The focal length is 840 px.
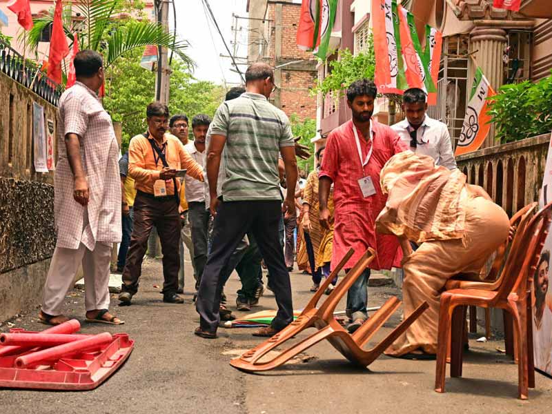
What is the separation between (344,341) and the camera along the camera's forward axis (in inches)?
207

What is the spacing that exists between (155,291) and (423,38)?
14.4 meters

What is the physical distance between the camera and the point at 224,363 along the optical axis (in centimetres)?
547

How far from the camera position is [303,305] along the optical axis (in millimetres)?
9434

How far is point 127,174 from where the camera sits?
10.4 m

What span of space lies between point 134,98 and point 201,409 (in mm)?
30275

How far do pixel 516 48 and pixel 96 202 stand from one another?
11662 millimetres

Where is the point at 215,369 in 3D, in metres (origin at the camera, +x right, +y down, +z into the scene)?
(-0.38, 1.02, 5.26)

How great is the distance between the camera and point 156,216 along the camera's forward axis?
8.83 meters

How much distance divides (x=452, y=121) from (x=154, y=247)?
7.33m

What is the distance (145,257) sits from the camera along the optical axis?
16.4m

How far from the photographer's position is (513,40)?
641 inches

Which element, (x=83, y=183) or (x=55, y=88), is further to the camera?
(x=55, y=88)

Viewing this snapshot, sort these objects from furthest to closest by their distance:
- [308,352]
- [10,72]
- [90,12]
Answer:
[90,12] > [10,72] > [308,352]

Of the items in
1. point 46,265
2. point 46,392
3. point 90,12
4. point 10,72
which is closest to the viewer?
point 46,392

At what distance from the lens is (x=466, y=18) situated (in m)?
16.0

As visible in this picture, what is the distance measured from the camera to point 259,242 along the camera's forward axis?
6705 mm

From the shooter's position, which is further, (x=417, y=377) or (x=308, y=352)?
(x=308, y=352)

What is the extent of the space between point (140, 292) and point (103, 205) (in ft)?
10.9

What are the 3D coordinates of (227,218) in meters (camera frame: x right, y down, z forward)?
(-0.38, 0.09, 6.54)

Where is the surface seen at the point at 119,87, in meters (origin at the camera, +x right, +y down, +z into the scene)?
(-6.35, -4.84, 33.96)

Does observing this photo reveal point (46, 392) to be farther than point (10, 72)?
No

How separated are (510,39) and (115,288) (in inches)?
394
